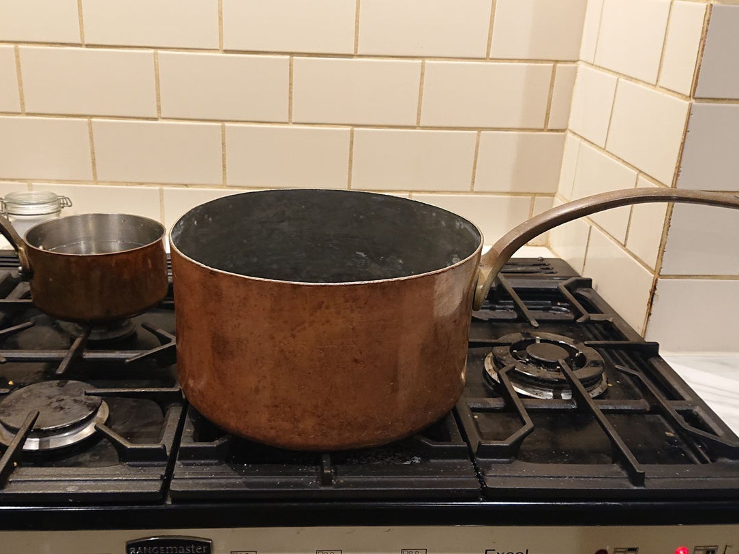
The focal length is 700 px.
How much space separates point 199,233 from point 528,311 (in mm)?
485

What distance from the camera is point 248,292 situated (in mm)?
571

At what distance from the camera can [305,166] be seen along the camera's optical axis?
1154 mm

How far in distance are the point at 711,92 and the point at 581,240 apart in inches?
13.9

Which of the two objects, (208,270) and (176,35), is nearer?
(208,270)

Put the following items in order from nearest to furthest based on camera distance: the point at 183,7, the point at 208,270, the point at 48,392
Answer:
the point at 208,270
the point at 48,392
the point at 183,7

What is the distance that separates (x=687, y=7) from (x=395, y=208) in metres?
0.41

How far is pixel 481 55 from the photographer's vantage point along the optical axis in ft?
3.67

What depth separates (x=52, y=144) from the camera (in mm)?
1108

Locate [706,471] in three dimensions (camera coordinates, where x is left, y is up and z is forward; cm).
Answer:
(-31, -18, 67)

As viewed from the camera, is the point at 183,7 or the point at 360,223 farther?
the point at 183,7

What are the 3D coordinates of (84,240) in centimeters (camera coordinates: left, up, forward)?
(39, 5, 93)

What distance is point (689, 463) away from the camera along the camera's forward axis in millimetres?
699

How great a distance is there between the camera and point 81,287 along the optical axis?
806 millimetres

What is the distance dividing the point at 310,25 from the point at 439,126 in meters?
0.26

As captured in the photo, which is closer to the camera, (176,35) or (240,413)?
(240,413)

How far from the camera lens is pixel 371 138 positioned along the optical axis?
45.2 inches

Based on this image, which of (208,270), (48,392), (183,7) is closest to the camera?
(208,270)

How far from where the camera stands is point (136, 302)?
84 centimetres

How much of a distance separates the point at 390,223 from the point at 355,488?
33cm

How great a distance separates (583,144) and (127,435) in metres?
0.80

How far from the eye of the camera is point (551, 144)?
1188 millimetres

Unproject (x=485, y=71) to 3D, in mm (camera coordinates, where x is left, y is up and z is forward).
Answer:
(-183, 326, 1126)
